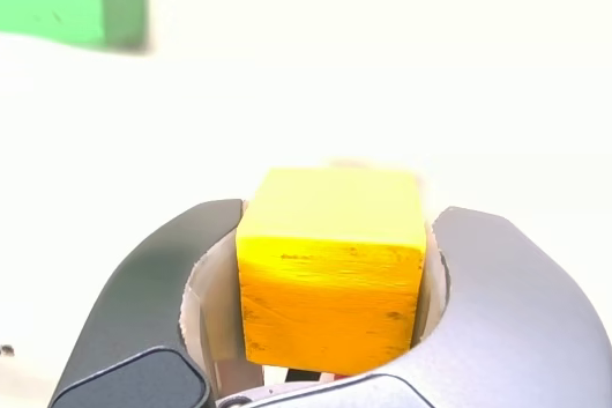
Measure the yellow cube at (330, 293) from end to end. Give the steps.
Physical size ≈ 5.2 cm
Opposite edges: (330, 169), (330, 371)
Apparent size = 371 - 169 = 202 px
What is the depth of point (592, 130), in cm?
16.6
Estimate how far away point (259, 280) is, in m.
0.099
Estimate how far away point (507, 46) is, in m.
0.155
